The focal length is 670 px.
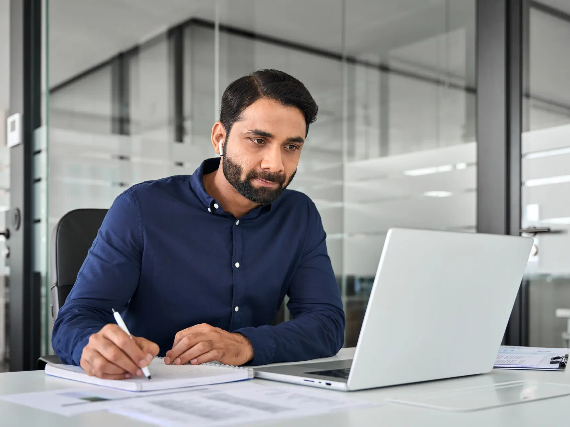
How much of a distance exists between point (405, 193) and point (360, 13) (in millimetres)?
1017

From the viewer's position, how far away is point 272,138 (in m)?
1.55

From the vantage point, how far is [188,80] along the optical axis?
338 centimetres

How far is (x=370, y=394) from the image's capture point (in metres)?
0.93

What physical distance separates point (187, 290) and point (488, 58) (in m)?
1.54

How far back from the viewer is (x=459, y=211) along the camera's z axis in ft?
9.09

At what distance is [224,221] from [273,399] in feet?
2.58

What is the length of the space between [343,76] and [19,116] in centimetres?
166

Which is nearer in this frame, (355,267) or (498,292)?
(498,292)

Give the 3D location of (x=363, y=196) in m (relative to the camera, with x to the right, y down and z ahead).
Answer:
(0.39, -0.09, 3.36)

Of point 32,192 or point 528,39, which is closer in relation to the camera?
point 528,39

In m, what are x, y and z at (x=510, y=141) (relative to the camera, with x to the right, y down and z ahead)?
(0.83, -0.27, 2.46)

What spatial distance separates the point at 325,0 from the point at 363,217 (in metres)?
1.17

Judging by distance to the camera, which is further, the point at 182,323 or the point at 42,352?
the point at 42,352

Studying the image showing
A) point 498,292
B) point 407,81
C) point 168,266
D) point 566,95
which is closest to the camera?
point 498,292

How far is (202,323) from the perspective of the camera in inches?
60.4

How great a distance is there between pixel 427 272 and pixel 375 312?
10 cm

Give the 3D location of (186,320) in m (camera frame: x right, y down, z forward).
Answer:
(-0.23, 0.25, 1.57)

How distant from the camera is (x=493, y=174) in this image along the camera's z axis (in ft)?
8.09

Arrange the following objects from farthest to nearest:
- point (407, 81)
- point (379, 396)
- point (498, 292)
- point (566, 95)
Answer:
point (407, 81), point (566, 95), point (498, 292), point (379, 396)

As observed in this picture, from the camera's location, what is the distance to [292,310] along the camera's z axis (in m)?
1.65

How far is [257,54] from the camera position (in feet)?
11.5

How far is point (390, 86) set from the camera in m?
3.26
